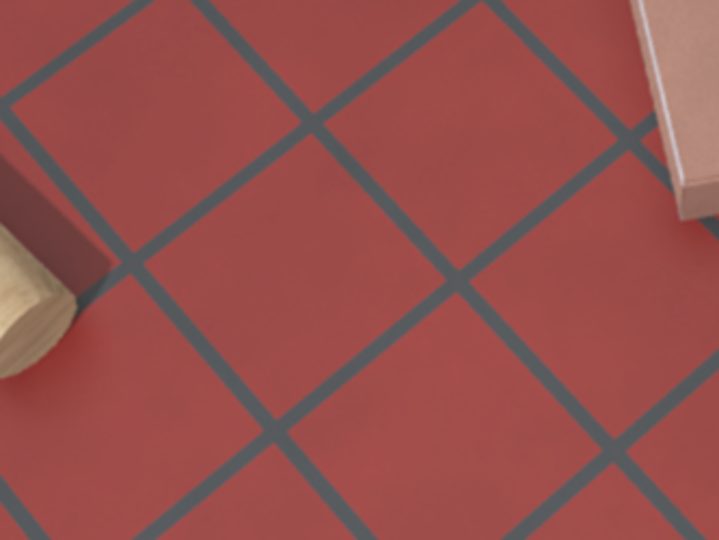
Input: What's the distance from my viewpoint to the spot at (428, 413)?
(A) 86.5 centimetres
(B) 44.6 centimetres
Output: B
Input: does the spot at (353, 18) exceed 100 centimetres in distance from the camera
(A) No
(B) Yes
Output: A
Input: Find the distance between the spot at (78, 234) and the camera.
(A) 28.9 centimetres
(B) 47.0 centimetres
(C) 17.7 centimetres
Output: B
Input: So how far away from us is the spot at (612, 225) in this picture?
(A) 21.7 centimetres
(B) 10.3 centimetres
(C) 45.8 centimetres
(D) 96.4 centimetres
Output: C
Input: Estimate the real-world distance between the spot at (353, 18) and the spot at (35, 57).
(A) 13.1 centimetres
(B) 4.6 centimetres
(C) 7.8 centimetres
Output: C
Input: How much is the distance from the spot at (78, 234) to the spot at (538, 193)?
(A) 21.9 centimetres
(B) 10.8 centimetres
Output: B
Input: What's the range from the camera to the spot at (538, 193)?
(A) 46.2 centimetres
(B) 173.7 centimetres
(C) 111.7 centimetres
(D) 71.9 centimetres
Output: A
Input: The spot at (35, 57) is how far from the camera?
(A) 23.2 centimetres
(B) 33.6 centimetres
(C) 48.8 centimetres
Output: C
